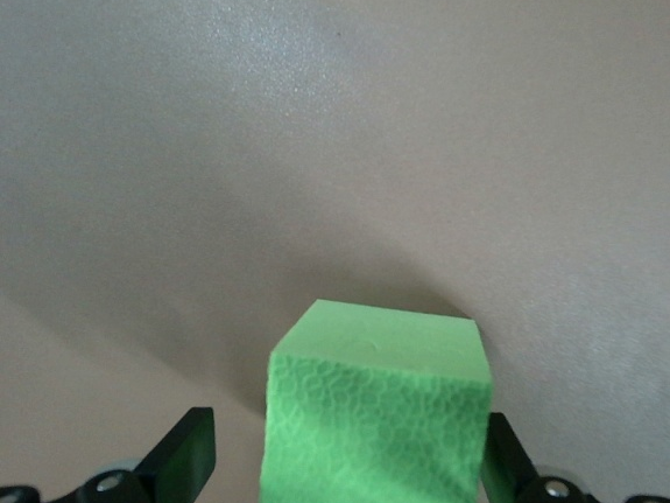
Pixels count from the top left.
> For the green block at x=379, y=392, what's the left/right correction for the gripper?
right: 11mm
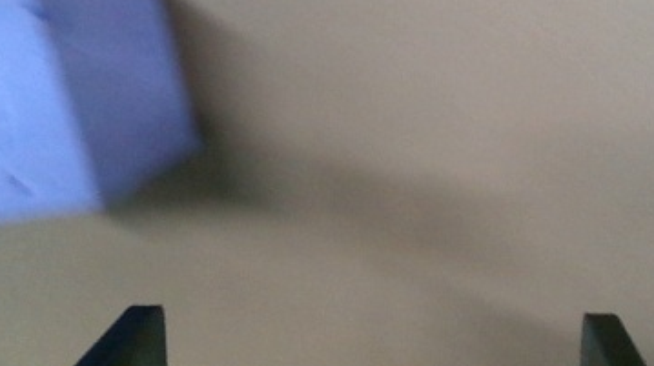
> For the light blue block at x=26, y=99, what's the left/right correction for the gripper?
left: 88mm
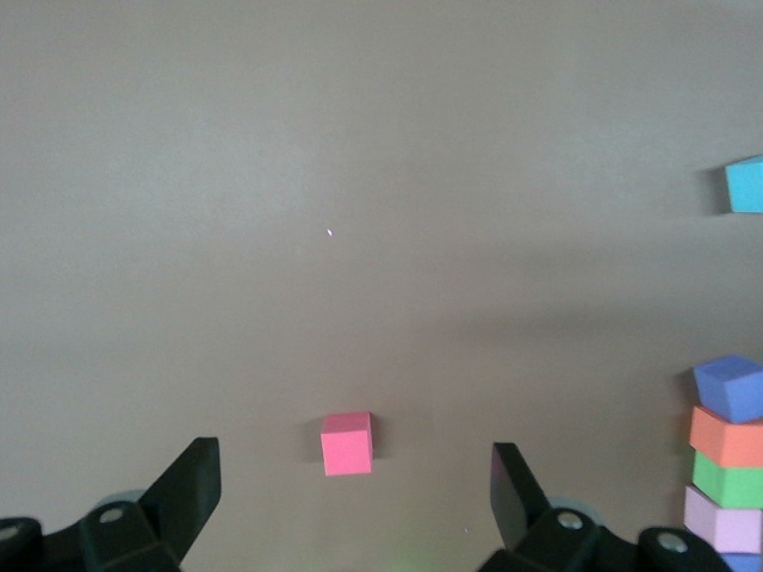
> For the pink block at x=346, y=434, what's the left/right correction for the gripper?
left: 40mm
